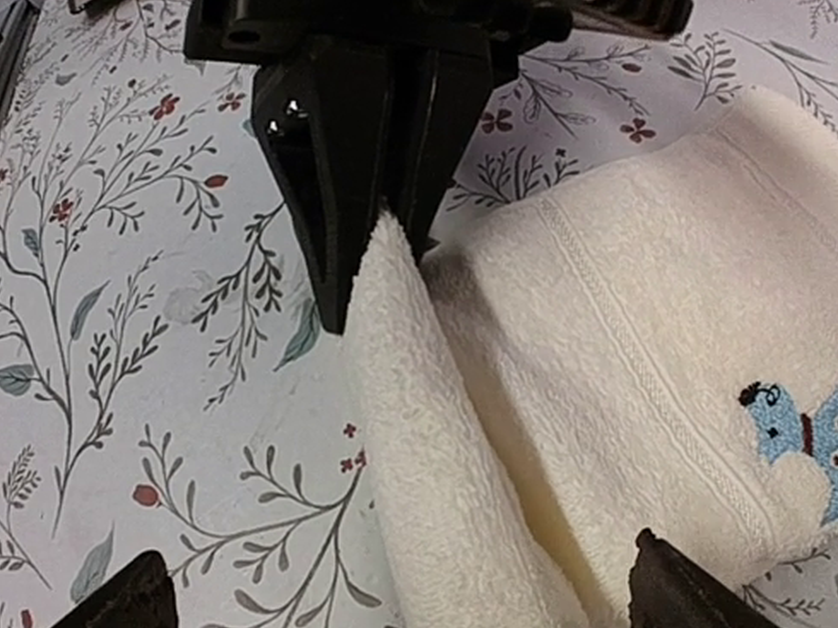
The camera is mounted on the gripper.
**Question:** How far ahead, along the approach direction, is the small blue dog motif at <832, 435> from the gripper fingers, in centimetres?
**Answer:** 2.6

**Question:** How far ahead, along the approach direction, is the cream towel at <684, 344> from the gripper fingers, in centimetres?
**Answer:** 5.8

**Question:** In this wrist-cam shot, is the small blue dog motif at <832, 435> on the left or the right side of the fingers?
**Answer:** right

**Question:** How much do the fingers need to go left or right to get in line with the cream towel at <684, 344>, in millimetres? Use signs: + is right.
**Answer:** 75

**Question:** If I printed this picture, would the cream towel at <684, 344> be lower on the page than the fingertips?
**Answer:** no

